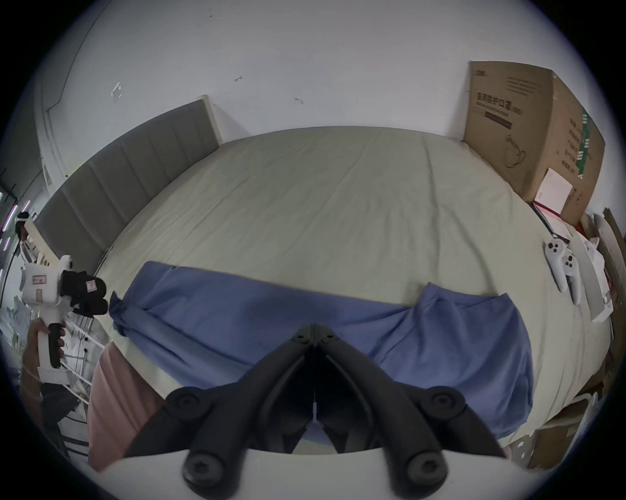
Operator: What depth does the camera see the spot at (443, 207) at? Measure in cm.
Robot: Around 31.6 cm.
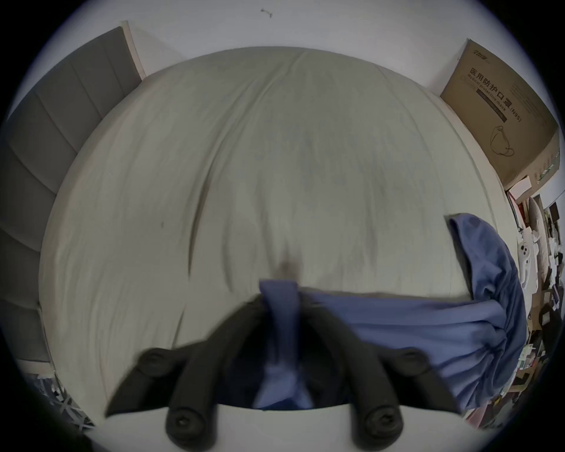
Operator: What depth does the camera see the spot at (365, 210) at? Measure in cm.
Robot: Around 13.4 cm.
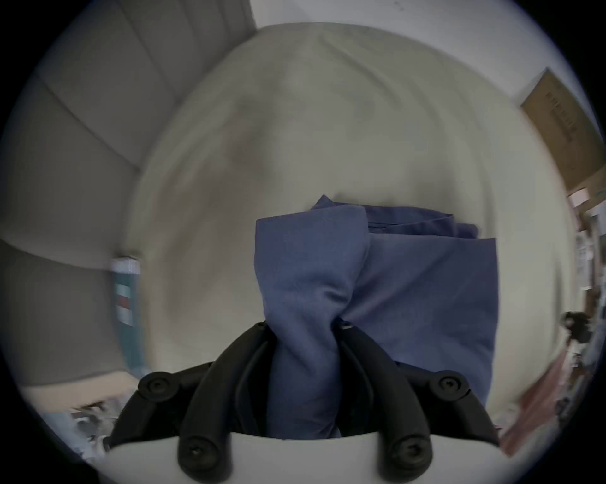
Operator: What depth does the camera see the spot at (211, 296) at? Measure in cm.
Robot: Around 15.3 cm.
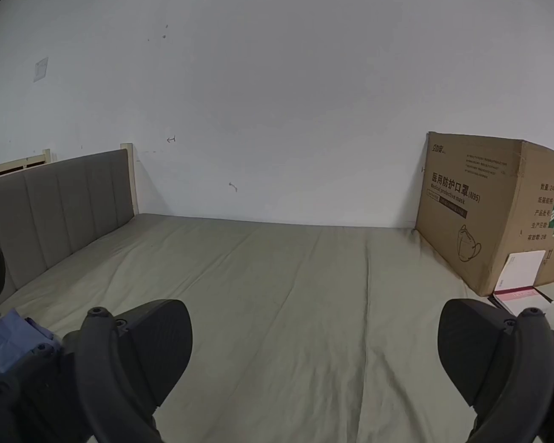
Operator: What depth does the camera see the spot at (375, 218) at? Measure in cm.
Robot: Around 112.1 cm.
